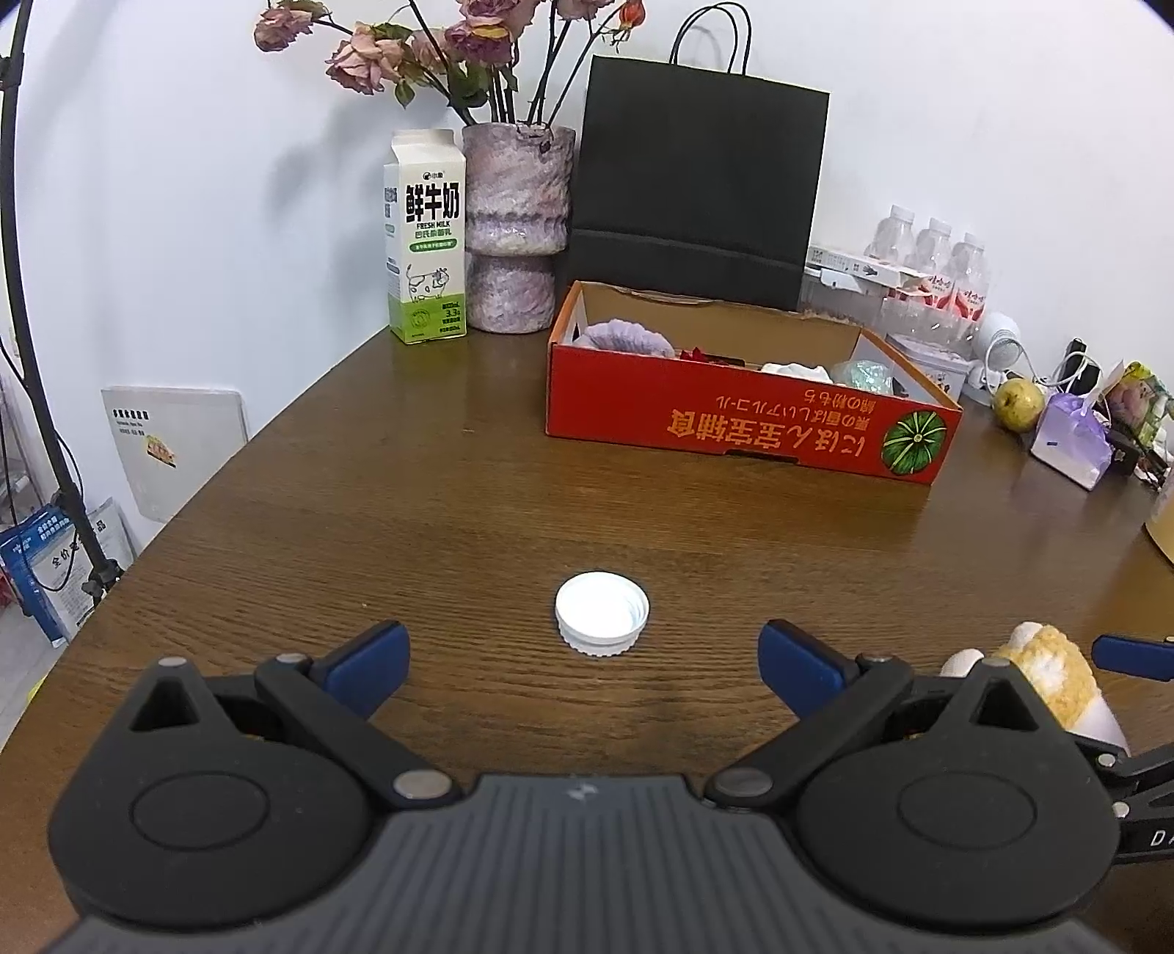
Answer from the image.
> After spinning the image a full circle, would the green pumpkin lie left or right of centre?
Right
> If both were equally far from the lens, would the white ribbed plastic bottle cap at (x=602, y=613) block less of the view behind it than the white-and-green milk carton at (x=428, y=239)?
Yes
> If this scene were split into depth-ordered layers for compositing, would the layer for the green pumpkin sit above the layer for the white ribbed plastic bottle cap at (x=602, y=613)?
No
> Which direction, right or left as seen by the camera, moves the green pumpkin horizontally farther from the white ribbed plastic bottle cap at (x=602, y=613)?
Right
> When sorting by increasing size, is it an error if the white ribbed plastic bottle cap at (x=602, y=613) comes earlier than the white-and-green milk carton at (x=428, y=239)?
No
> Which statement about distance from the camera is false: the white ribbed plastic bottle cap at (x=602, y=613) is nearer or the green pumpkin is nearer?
The green pumpkin is nearer
